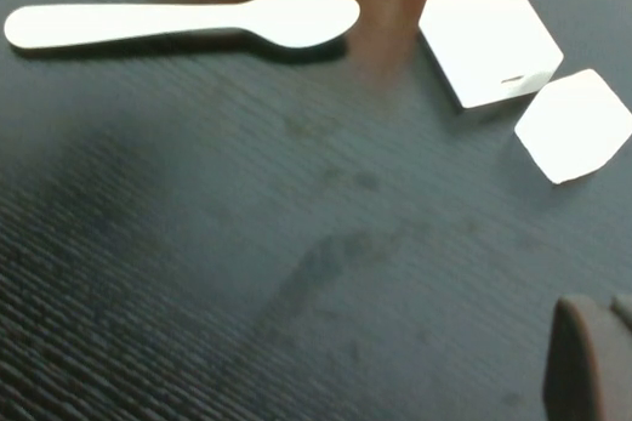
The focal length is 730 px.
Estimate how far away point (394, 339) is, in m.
0.281
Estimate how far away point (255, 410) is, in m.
0.260
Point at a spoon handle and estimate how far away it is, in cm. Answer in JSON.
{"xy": [63, 24], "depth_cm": 33.5}
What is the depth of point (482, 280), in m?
0.300
